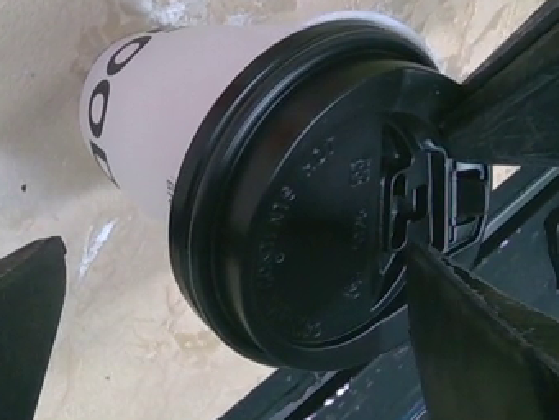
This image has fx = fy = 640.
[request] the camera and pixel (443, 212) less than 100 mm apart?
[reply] nope
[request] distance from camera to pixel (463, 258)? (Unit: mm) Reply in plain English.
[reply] Depth: 181 mm.
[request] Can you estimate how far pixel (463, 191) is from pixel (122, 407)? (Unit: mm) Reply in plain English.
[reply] I'd say 188 mm.
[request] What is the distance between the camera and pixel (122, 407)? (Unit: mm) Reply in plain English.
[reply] 285 mm.
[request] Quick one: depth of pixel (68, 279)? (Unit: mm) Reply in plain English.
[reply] Looks like 250 mm.
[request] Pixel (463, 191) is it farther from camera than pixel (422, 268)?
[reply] yep
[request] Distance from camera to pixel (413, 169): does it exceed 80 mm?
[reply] yep
